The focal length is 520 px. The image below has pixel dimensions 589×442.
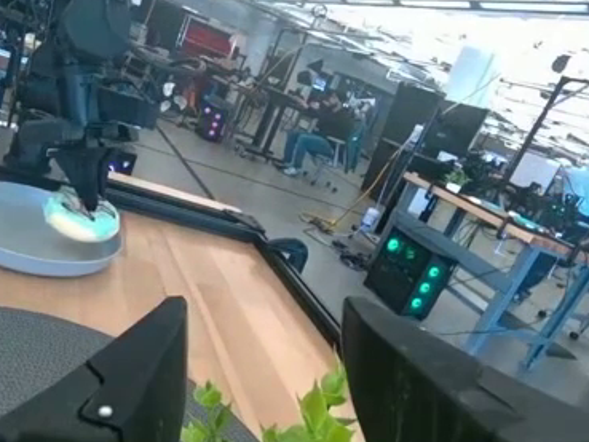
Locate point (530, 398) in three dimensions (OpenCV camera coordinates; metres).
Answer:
(0.029, 0.022, 0.069)

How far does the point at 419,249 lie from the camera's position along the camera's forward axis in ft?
11.730

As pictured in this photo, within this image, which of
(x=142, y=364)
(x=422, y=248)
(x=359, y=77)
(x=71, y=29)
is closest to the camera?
(x=142, y=364)

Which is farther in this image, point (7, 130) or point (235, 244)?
point (235, 244)

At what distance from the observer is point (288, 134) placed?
4.767m

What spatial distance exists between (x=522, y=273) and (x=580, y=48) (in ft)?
6.418

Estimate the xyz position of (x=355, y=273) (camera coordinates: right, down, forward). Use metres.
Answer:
(0.421, 0.384, 3.874)

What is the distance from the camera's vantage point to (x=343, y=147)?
480.0 centimetres

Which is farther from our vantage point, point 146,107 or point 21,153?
point 21,153

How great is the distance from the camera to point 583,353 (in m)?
4.293

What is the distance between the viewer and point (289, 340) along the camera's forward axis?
1.830 ft

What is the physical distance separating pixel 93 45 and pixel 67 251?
0.683 ft

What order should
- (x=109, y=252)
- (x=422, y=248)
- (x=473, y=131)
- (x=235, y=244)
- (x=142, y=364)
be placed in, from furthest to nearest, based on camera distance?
1. (x=473, y=131)
2. (x=422, y=248)
3. (x=235, y=244)
4. (x=109, y=252)
5. (x=142, y=364)

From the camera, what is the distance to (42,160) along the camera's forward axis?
2.164ft

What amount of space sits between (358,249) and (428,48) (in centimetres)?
187.0

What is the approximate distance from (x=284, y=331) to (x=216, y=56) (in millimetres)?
4300

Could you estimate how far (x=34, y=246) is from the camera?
19.23 inches

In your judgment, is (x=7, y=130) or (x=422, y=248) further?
(x=422, y=248)

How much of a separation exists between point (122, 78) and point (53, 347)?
0.301 m

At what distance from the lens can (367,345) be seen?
0.303ft

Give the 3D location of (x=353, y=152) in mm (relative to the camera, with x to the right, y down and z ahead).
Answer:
(501, -607, 4797)

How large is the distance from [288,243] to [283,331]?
0.256 m

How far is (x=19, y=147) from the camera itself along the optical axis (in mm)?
641
